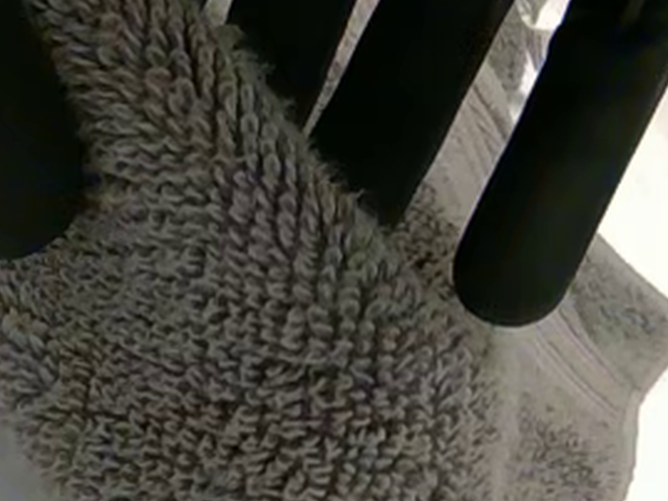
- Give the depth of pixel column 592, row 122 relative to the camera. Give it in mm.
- About 131 millimetres from the camera.
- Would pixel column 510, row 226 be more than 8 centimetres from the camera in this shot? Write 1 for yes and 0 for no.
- 1
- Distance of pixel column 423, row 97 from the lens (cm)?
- Roughly 14.7 centimetres.
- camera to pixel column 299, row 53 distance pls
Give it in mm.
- About 152 millimetres from the camera.
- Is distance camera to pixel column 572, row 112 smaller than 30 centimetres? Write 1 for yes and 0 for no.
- 1
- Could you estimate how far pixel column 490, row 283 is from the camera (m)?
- The depth is 0.135 metres.
